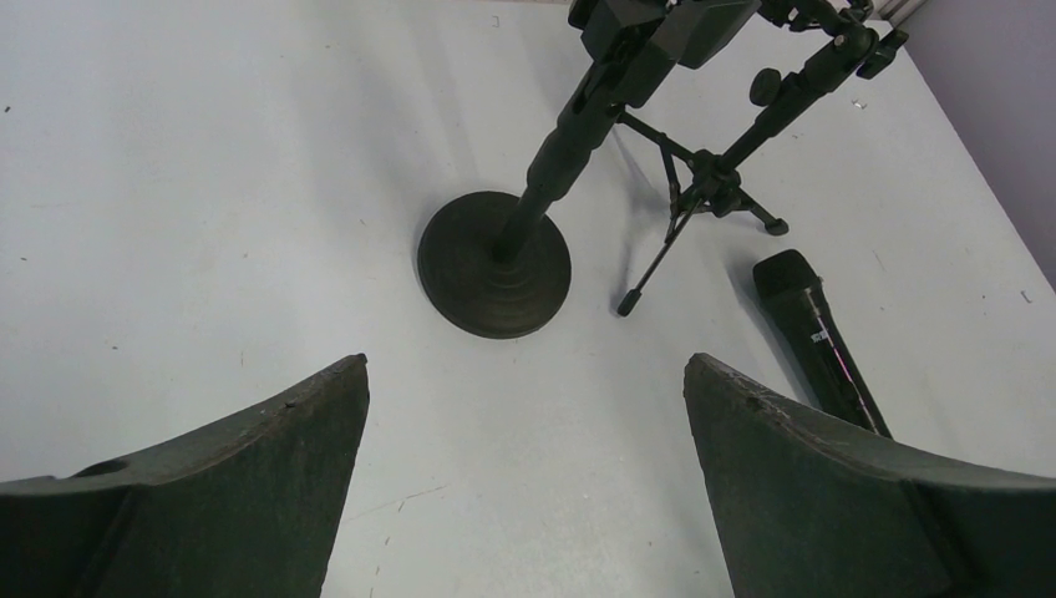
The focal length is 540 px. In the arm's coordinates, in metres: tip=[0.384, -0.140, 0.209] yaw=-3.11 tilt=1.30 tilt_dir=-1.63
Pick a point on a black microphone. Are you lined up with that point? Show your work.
Black microphone: at (786, 279)
Where the gripper would land if lowered straight down: (430, 458)
Gap right in the image ≈ 0.263 m
Gap up in the image ≈ 0.139 m
Image right, in the arm's axes = (cos(yaw), sin(yaw)) = (cos(-3.11), sin(-3.11)) = (-1.000, -0.032)
Image up, in the arm's axes = (-sin(yaw), cos(yaw)) = (0.032, -1.000)
Move = gap right · image right + gap up · image up = 0.263 · (-1.000, -0.032) + 0.139 · (0.032, -1.000) = (-0.259, -0.147) m
New position = tip + move = (0.384, -0.140) + (-0.259, -0.147) = (0.125, -0.287) m
Distance to move = √((-0.259)² + (-0.147)²) = 0.298 m
Lined up (within 0.02 m)? 0.298 ≥ 0.02, so no
